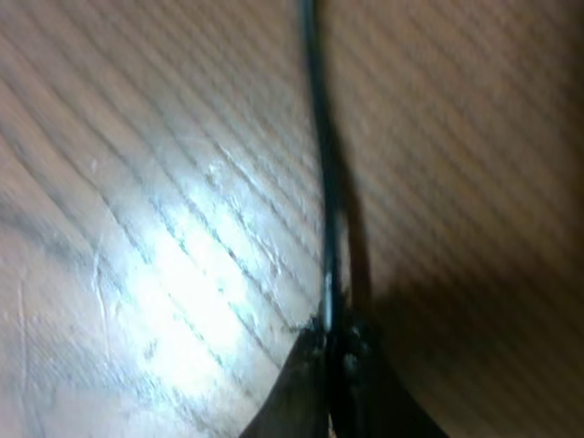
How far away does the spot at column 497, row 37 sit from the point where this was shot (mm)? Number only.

81

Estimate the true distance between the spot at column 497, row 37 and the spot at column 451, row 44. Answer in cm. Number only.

1

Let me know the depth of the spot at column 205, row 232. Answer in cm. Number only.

10

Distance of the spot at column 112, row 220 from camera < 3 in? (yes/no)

no

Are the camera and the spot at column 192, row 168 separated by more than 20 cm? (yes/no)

no

